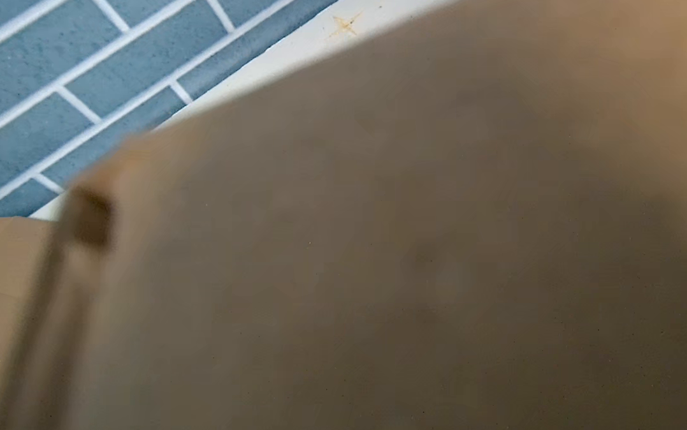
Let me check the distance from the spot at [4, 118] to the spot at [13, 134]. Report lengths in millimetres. 13
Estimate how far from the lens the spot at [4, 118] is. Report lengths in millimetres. 341
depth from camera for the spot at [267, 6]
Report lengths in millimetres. 363
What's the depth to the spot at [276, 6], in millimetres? 366
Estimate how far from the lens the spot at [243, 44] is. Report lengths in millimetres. 375
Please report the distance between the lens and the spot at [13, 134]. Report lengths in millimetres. 350
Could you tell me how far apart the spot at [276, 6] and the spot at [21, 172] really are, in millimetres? 234
